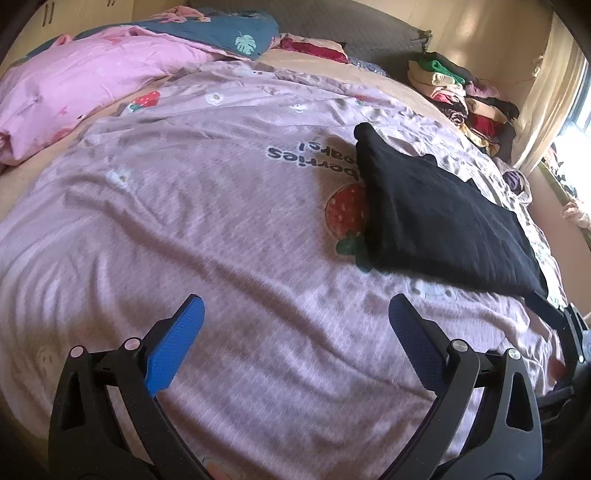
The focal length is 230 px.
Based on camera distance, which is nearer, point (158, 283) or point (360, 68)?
point (158, 283)

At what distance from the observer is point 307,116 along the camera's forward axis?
13.42 inches

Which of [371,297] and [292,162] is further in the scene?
[292,162]

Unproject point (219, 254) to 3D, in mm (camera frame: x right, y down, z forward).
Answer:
(-57, 14, 165)

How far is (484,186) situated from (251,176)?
567 millimetres

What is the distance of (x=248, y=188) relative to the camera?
0.214m

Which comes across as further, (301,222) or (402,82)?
(402,82)

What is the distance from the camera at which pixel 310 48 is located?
3.822 feet

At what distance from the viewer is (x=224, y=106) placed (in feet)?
1.013

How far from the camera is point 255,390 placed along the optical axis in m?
0.109

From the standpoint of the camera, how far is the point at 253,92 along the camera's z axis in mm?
378

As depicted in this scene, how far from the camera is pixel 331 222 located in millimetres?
212

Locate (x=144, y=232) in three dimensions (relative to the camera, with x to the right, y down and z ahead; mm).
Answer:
(-121, -2, 155)

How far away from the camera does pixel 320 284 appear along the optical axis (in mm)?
162

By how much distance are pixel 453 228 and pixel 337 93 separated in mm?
454

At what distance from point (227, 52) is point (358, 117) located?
23.53 inches

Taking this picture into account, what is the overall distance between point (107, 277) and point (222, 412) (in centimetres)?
12.4

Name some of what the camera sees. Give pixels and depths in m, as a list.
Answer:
- wrinkly pale purple strawberry-print cover (222, 221): 0.185 m
